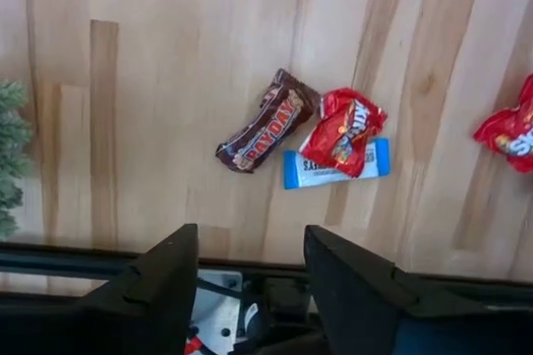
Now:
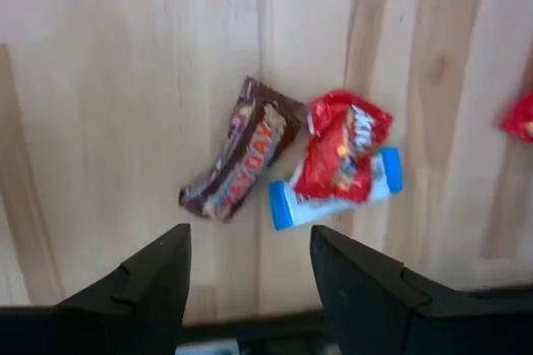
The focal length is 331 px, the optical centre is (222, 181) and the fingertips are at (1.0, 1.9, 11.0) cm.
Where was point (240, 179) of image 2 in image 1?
[263, 139]
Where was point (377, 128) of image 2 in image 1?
[372, 119]
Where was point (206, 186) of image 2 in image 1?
[238, 139]
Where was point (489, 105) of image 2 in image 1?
[467, 118]
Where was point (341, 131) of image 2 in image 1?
[343, 117]
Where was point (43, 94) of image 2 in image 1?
[135, 60]
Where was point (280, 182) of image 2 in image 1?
[292, 151]
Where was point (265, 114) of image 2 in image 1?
[289, 95]
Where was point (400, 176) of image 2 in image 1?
[388, 163]
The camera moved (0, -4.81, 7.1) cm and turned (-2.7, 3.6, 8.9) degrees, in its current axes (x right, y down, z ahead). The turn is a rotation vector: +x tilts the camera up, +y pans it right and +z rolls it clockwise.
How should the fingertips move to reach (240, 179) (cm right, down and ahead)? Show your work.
Match in image 1: (263, 139)
Lens distortion: small
With the camera's turn undone = (263, 139) rotated by (2.7, -3.6, -8.9) degrees = (234, 119)
Shift in y = 119 - 179 = -60 px
Pixels from centre = 119 - 181 = -62 px
Depth = (focal length × move down - pixels from centre × move ahead) / shift = (331 × (-4.81) - (-62) × 7.1) / (-60) = (-1592.11 - (-440.2)) / (-60) = -1151.91 / (-60) = 19.2 cm
Right of the camera = (x - centre x) × depth / focal length = (240 - 222) × 19.2 / 331 = 1.0 cm
Down from the camera = (y - centre y) × depth / focal length = (179 - 181) × 19.2 / 331 = -0.1 cm
Offset = (right, down, depth) - fingertips = (1.0, -0.1, 19.2) - (1.0, 1.9, 11.0) = (0.0, -2.0, 8.2) cm
Is that point where the fingertips would close? no
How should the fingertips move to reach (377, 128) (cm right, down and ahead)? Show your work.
Match in image 1: (372, 119)
Lens distortion: small
With the camera's turn undone = (372, 119) rotated by (2.7, -3.6, -8.9) degrees = (337, 84)
Shift in y = 84 - 128 = -44 px
Pixels from centre = 84 - 181 = -97 px
Depth = (focal length × move down - pixels from centre × move ahead) / shift = (331 × (-4.81) - (-97) × 7.1) / (-44) = (-1592.11 - (-688.7)) / (-44) = -903.41 / (-44) = 20.5 cm
Right of the camera = (x - centre x) × depth / focal length = (377 - 222) × 20.5 / 331 = 9.6 cm
Down from the camera = (y - centre y) × depth / focal length = (128 - 181) × 20.5 / 331 = -3.3 cm
Offset = (right, down, depth) - fingertips = (9.6, -3.3, 20.5) - (1.0, 1.9, 11.0) = (8.6, -5.2, 9.5) cm
Is that point where the fingertips would close? no
